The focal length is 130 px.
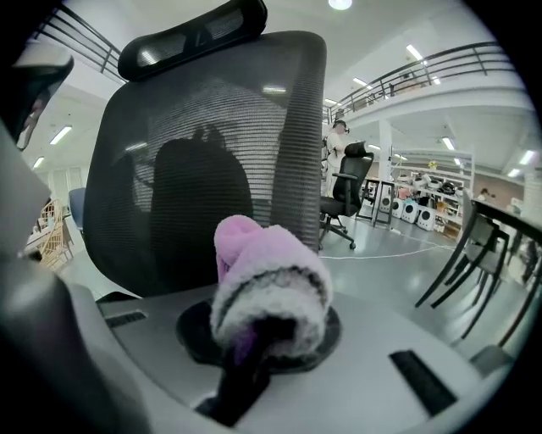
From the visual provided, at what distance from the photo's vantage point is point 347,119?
2997 mm

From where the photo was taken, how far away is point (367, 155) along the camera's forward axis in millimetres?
997

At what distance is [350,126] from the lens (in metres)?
3.048
